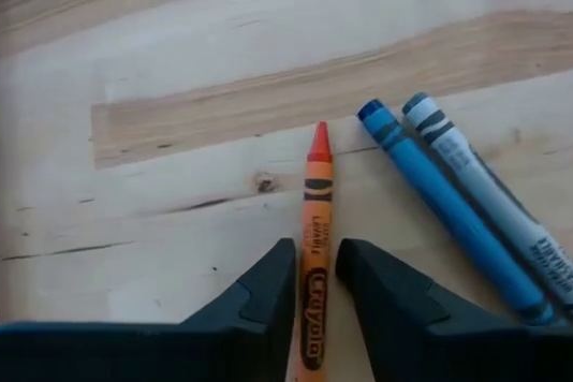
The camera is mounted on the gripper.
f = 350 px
From the hand camera, give the blue crayon seen at column 447, row 212's vertical offset from the gripper centerline. Answer in millimetres. A rough figure will do.
Up: 24 mm.
Compute the displacement from the fingertips to the grey crayon seen at column 500, row 209 in the end-effector frame. Answer in millimetres. A rough figure will do.
Right: 37 mm, up: 25 mm, back: 23 mm.
Please report the left/right offset of the blue crayon seen at column 447, row 212 from the gripper. Answer in millimetres. A rough figure will do.
Right: 26 mm.
gap between jaw tips and the orange crayon seen at column 316, row 263 in millimetres? A rough figure will do.
23 mm.
